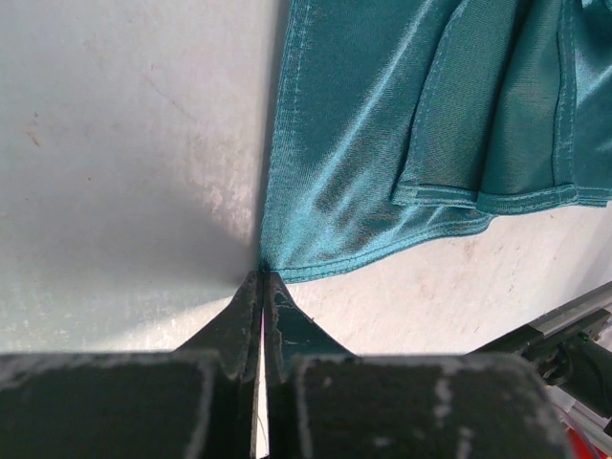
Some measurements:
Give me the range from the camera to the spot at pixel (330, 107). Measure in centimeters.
13.6cm.

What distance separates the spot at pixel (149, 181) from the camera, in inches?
4.3in.

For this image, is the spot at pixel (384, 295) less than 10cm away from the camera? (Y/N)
N.

